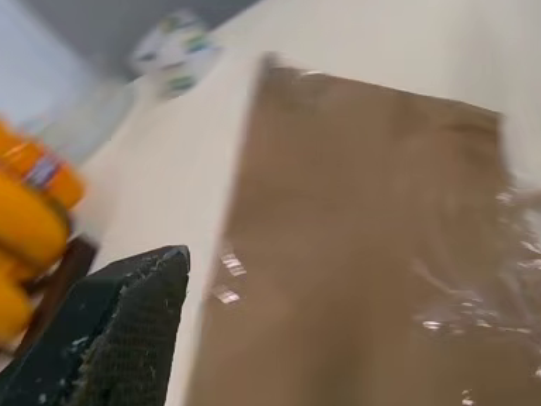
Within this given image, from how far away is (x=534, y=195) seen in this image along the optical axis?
0.778ft

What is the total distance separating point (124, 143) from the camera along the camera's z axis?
0.68m

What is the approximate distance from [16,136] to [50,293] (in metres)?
0.21

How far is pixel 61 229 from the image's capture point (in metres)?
0.49

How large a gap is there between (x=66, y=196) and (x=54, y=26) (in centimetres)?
37.1

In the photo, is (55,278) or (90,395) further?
(55,278)

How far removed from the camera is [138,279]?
0.08 metres

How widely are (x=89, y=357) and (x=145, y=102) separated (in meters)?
0.70

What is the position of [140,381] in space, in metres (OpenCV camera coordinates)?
(-0.018, 0.025, 0.079)

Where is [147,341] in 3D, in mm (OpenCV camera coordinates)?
(-18, 20, 82)

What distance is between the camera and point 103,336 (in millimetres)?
70

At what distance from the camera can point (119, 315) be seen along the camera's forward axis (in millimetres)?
74

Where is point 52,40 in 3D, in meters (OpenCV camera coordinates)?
(-0.326, -0.246, 0.883)

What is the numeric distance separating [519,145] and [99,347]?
0.24m

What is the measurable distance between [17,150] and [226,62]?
9.22 inches

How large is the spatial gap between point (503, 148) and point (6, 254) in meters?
0.39

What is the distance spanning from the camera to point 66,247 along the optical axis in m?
0.52

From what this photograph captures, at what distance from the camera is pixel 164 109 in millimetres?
668

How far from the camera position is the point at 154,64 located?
634 mm
